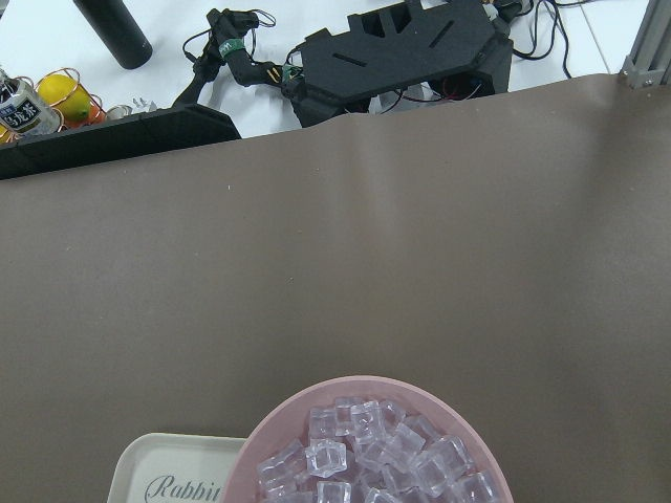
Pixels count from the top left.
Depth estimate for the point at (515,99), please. About 0.568m
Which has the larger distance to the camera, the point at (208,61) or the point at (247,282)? The point at (208,61)
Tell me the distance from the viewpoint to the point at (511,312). About 0.456m
